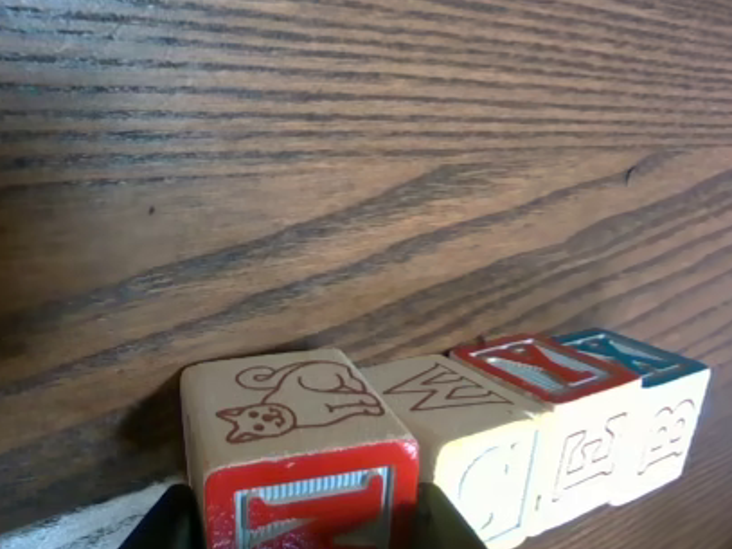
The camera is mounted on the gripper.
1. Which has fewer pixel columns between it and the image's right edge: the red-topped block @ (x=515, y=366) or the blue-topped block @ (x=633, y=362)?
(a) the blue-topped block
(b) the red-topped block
(a) the blue-topped block
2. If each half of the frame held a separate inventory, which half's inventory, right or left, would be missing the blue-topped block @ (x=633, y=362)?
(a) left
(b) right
(a) left
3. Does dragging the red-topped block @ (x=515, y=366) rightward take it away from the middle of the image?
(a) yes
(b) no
(a) yes
